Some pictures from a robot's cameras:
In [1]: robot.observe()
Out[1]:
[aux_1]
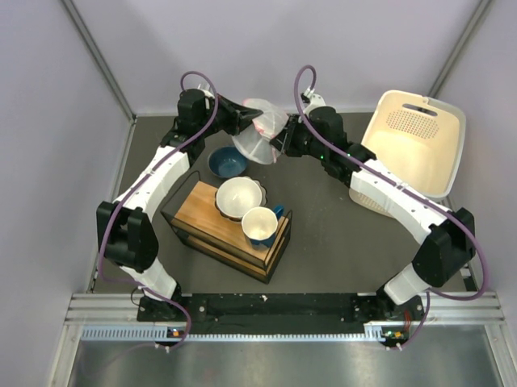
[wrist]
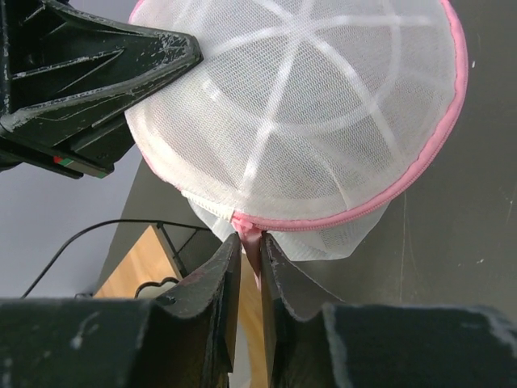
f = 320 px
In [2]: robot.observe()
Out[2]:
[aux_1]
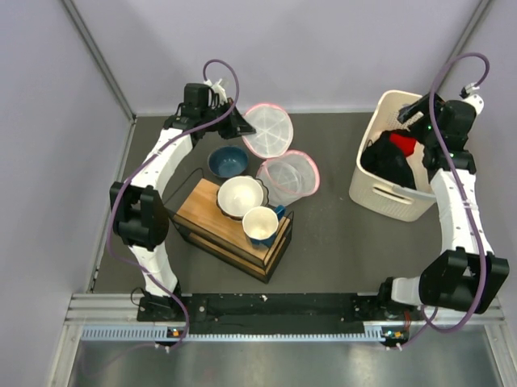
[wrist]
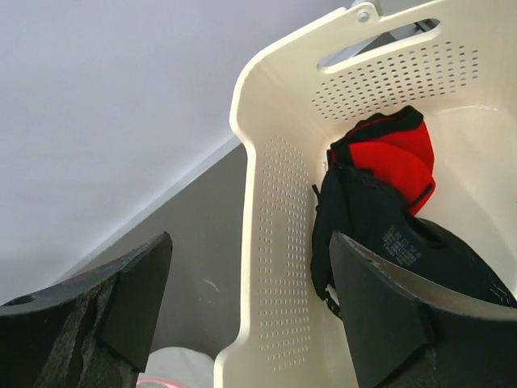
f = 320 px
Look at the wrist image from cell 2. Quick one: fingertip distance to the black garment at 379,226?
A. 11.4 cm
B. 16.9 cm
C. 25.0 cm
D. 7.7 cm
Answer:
C. 25.0 cm
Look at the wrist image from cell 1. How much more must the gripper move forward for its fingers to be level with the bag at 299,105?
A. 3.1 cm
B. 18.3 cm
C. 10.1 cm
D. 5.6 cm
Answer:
A. 3.1 cm
